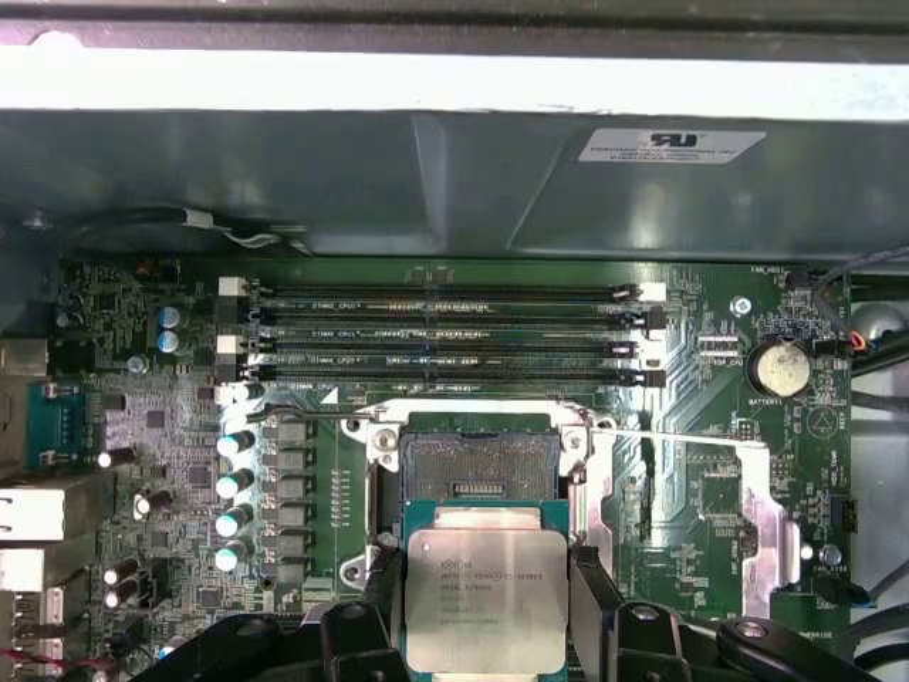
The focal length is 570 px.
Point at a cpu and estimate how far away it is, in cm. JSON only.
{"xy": [483, 596], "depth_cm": 15.0}
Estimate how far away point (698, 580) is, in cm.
21.4
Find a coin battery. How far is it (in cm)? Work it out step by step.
Pixel: (777, 368)
Edges: (744, 362), (812, 373)
Apparent size = √((812 − 744)² + (373 − 362)²) = 69 px
Physical size ≈ 2.4 cm
Depth = focal length × physical size ÷ apparent size = 570 × 2.4 ÷ 69 = 19.8 cm
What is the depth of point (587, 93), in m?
0.064
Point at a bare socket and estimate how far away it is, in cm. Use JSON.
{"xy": [480, 466], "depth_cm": 21.1}
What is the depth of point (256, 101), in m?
0.064
